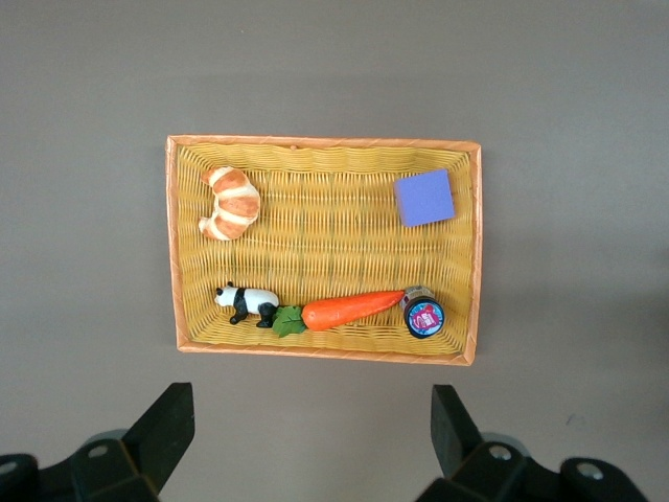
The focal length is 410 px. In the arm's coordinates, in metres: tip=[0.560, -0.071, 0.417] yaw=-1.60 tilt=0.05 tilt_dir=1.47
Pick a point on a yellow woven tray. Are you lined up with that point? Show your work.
Yellow woven tray: pixel (328, 237)
Where the gripper would land: (346, 274)
Gap right in the image ~ -0.024 m
Gap up in the image ~ 0.052 m
Image right, in the arm's axes = (cos(yaw), sin(yaw)) = (cos(-1.60), sin(-1.60)) = (-0.029, -1.000)
Image up, in the arm's axes = (-sin(yaw), cos(yaw)) = (1.000, -0.029)
Move = gap right * image right + gap up * image up = -0.024 * (-0.029, -1.000) + 0.052 * (1.000, -0.029) = (0.053, 0.022) m
Target = tip + move = (0.560, -0.071) + (0.053, 0.022) = (0.613, -0.049) m
Length of the move = sqrt(0.053**2 + 0.022**2) = 0.057 m
Lined up (within 0.02 m)? 0.057 >= 0.02, so no
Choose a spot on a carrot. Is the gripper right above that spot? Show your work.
Carrot: pixel (324, 314)
Where the gripper would land: (346, 274)
Gap right in the image ~ -0.030 m
Gap up in the image ~ -0.050 m
Image right, in the arm's axes = (cos(yaw), sin(yaw)) = (cos(-1.60), sin(-1.60)) = (-0.029, -1.000)
Image up, in the arm's axes = (-sin(yaw), cos(yaw)) = (1.000, -0.029)
Move = gap right * image right + gap up * image up = -0.030 * (-0.029, -1.000) + (-0.050) * (1.000, -0.029) = (-0.049, 0.031) m
Target = tip + move = (0.560, -0.071) + (-0.049, 0.031) = (0.511, -0.040) m
Length of the move = sqrt((-0.049)**2 + 0.031**2) = 0.058 m
Lined up (within 0.02 m)? 0.058 >= 0.02, so no
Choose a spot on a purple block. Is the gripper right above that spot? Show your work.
Purple block: pixel (423, 196)
Where the gripper would land: (346, 274)
Gap right in the image ~ 0.099 m
Gap up in the image ~ 0.105 m
Image right, in the arm's axes = (cos(yaw), sin(yaw)) = (cos(-1.60), sin(-1.60)) = (-0.029, -1.000)
Image up, in the arm's axes = (-sin(yaw), cos(yaw)) = (1.000, -0.029)
Move = gap right * image right + gap up * image up = 0.099 * (-0.029, -1.000) + 0.105 * (1.000, -0.029) = (0.102, -0.102) m
Target = tip + move = (0.560, -0.071) + (0.102, -0.102) = (0.662, -0.173) m
Length of the move = sqrt(0.102**2 + (-0.102)**2) = 0.144 m
Lined up (within 0.02 m)? 0.144 >= 0.02, so no
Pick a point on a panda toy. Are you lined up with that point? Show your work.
Panda toy: pixel (249, 300)
Where the gripper would land: (346, 274)
Gap right in the image ~ -0.133 m
Gap up in the image ~ -0.031 m
Image right, in the arm's axes = (cos(yaw), sin(yaw)) = (cos(-1.60), sin(-1.60)) = (-0.029, -1.000)
Image up, in the arm's axes = (-sin(yaw), cos(yaw)) = (1.000, -0.029)
Move = gap right * image right + gap up * image up = -0.133 * (-0.029, -1.000) + (-0.031) * (1.000, -0.029) = (-0.027, 0.134) m
Target = tip + move = (0.560, -0.071) + (-0.027, 0.134) = (0.533, 0.063) m
Length of the move = sqrt((-0.027)**2 + 0.134**2) = 0.137 m
Lined up (within 0.02 m)? 0.137 >= 0.02, so no
